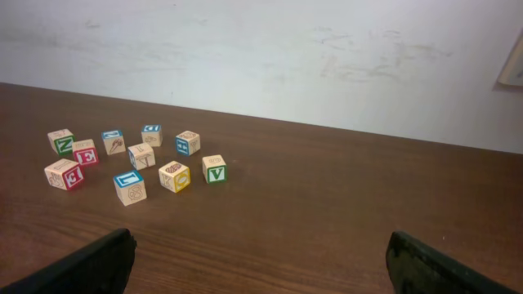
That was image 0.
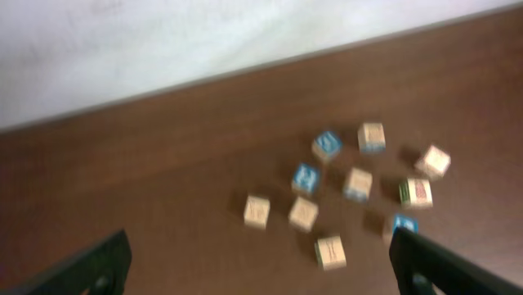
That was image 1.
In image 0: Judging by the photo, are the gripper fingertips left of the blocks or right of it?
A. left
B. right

B

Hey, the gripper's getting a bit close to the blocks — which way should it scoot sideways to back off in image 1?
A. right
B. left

B

